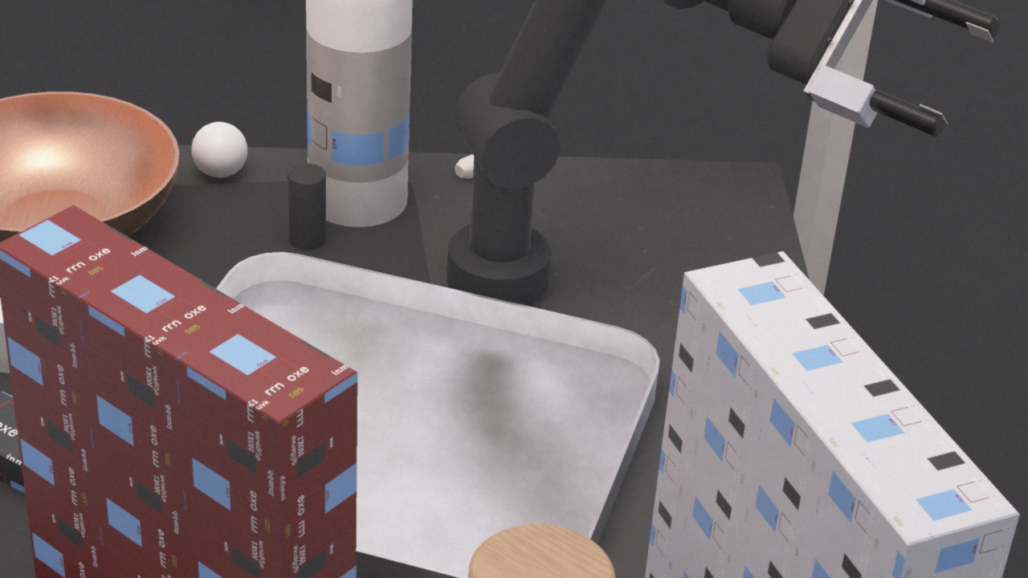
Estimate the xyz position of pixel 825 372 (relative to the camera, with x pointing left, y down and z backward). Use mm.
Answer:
(-140, 37, -882)

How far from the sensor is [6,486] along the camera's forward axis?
1.222 meters

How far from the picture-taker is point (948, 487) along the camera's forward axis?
2.699 ft

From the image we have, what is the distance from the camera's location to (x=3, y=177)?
148.0cm

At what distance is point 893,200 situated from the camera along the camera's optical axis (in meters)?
3.240

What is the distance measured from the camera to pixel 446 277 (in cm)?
141.8

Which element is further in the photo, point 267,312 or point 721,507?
point 267,312

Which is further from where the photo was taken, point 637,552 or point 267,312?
point 267,312

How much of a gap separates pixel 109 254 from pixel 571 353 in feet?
1.510

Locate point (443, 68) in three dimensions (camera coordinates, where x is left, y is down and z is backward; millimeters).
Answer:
(126, -396, -3510)

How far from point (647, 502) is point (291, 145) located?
6.947 ft

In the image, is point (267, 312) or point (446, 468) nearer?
point (446, 468)

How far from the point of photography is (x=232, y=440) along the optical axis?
0.905 metres

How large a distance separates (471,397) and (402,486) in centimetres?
10.1

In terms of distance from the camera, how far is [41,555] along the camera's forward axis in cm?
108.9

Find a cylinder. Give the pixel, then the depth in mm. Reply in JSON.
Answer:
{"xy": [307, 206], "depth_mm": 1420}

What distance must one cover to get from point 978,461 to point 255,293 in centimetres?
157.8

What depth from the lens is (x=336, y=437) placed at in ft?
3.003
